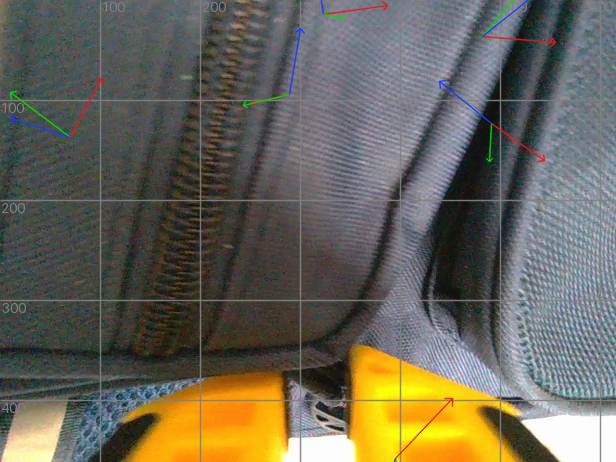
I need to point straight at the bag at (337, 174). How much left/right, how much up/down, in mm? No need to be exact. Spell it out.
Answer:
three millimetres to the right, fifty-one millimetres up
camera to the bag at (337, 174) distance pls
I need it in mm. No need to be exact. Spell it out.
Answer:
sixty-nine millimetres
